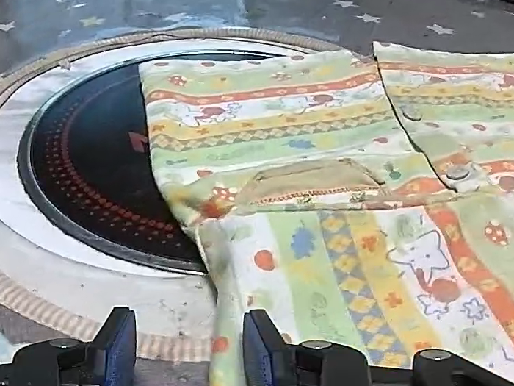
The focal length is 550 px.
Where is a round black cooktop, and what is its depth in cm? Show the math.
Position in the image: (92, 158)
Edge pixels: (37, 205), (150, 171)
Size in pixels = √((150 - 37)² + (205 - 171)²) = 118 px
True size ≈ 6.1 cm
Distance from the camera = focal length × true size / size in pixels = 550 × 6.1 / 118 = 28.4 cm
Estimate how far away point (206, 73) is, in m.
0.365
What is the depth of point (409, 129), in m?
0.303
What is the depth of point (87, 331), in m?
0.192
